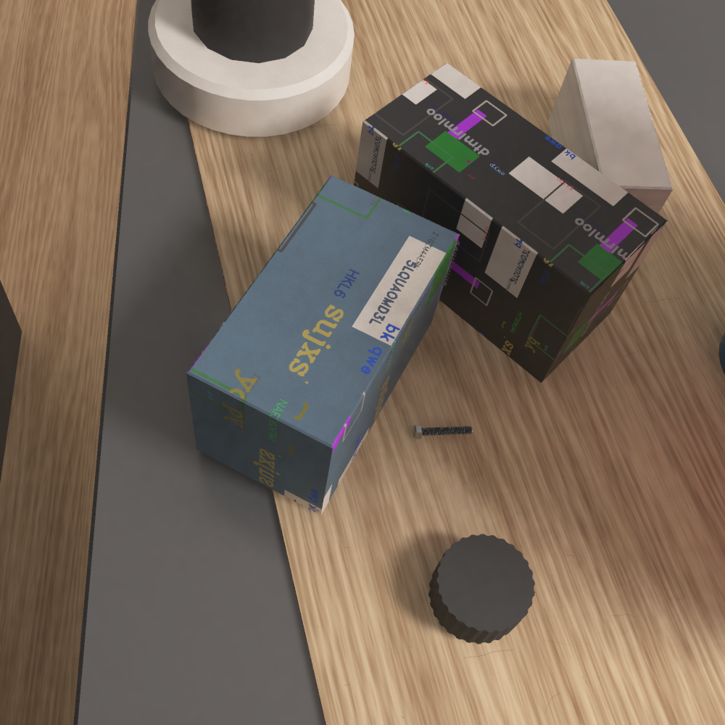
Question: At what distance from the camera does the cap seen at (481, 589) appear?
[1] 24.9 cm
[2] 36.6 cm
Answer: 2

Question: How much distance lies between the cap seen at (481, 589) and point (350, 2), point to point?
[1] 38.6 cm
[2] 17.0 cm
[3] 25.6 cm
Answer: 1

Question: How distant is the box seen at (507, 216) from the bolt seen at (440, 431)?
[1] 10.3 cm
[2] 7.2 cm
Answer: 1

Question: Checking: how far is the box seen at (507, 216) from my camera right now?
[1] 20.2 cm
[2] 39.3 cm
[3] 76.4 cm
[4] 10.4 cm
Answer: 2

